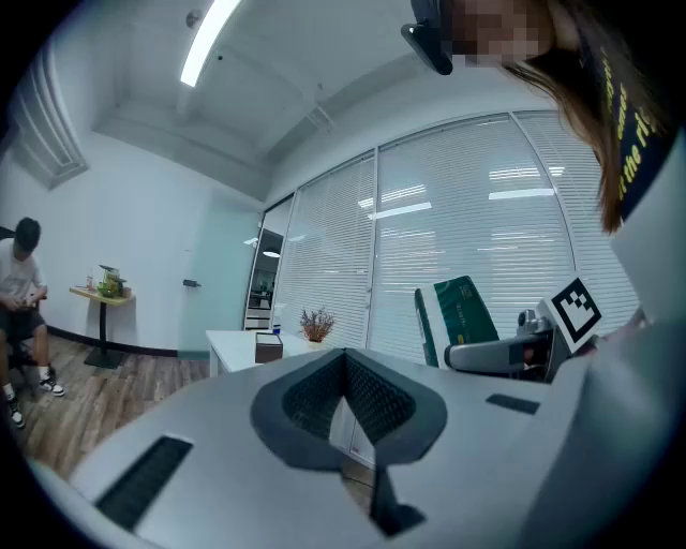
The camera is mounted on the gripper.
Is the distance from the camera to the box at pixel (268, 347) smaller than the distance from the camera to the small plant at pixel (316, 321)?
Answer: yes
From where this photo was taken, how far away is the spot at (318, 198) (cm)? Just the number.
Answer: 160.6
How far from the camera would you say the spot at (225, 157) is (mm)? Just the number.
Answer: 1946
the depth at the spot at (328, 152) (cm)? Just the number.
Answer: 167.0
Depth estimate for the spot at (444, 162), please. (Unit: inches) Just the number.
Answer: 33.2
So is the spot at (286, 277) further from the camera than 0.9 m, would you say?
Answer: yes
